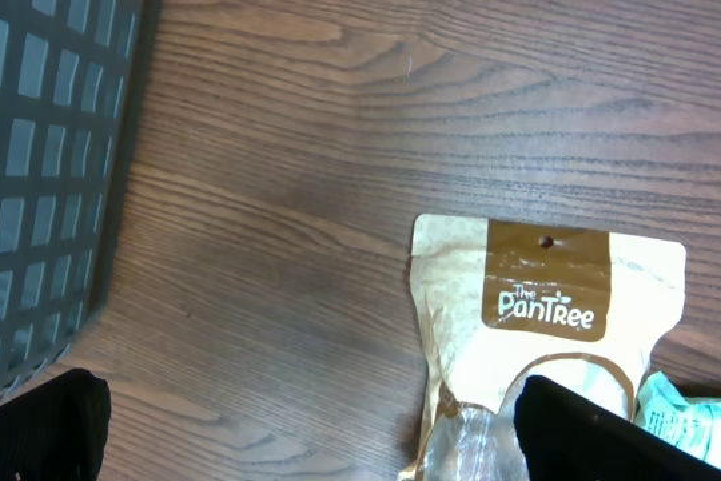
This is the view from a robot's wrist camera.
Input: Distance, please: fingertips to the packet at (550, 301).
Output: 21 cm
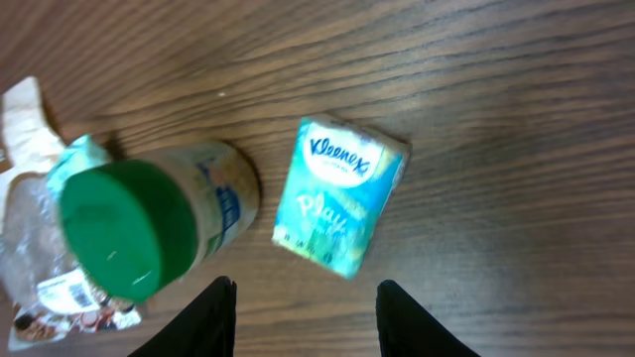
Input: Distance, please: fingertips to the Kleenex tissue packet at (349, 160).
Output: 7 cm
